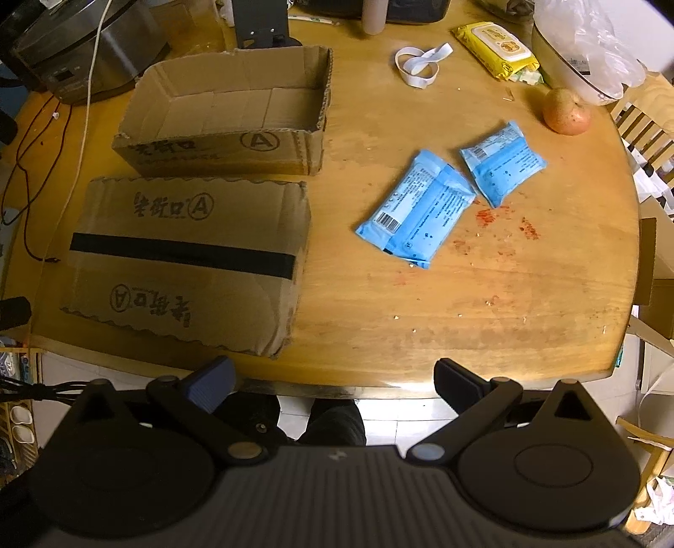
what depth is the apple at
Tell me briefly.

The apple is at a depth of 284 millimetres.

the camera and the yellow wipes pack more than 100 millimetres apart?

yes

